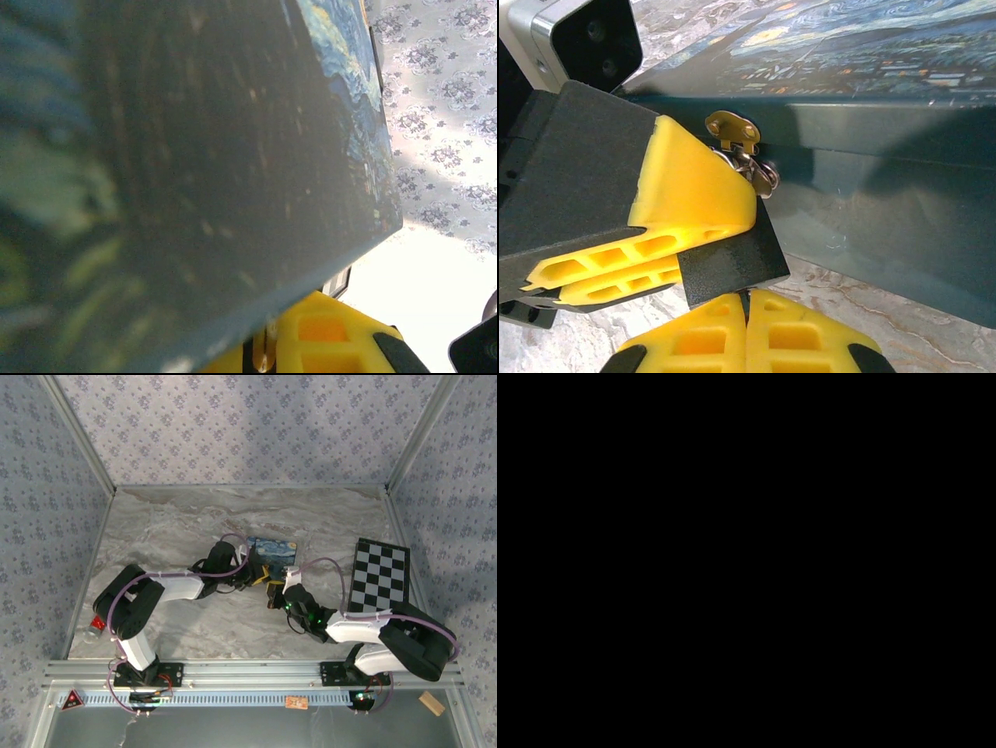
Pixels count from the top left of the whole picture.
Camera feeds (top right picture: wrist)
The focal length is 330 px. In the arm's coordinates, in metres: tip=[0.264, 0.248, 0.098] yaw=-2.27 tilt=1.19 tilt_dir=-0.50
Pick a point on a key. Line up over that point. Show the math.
Key: pixel (736, 257)
Spot straight below the gripper: (747, 309)
Gap right in the picture ≈ 0.001 m
Gap up in the picture ≈ 0.011 m
Picture right, in the arm's axes = (cos(yaw), sin(yaw)) = (cos(-2.27), sin(-2.27)) = (-0.644, -0.765)
Picture up, in the arm's axes = (-sin(yaw), cos(yaw)) = (0.765, -0.644)
Move = gap right * picture right + gap up * picture up = 0.001 * (-0.644, -0.765) + 0.011 * (0.765, -0.644) = (0.008, -0.008) m
New position = tip + move = (0.264, 0.248) + (0.008, -0.008) = (0.272, 0.240) m
Distance to move = sqrt(0.008^2 + (-0.008)^2) = 0.011 m
Already lined up (within 0.02 m)? 0.011 < 0.02, so yes
